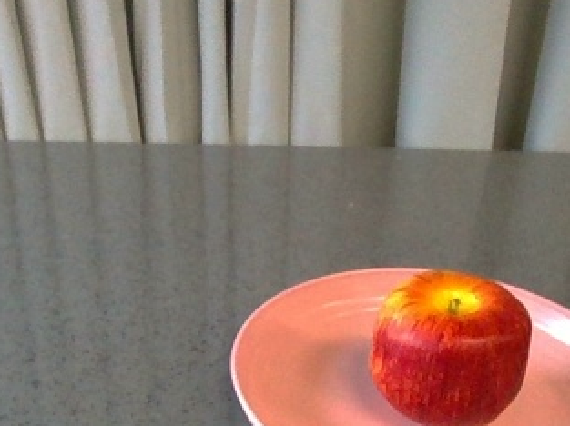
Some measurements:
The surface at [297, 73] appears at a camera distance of 0.734 m.
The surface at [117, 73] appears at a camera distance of 0.733 m.
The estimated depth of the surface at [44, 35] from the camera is 0.715 m.
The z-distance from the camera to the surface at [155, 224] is 0.575 m.
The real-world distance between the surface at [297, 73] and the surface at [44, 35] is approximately 0.247 m.
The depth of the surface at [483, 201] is 0.647 m.
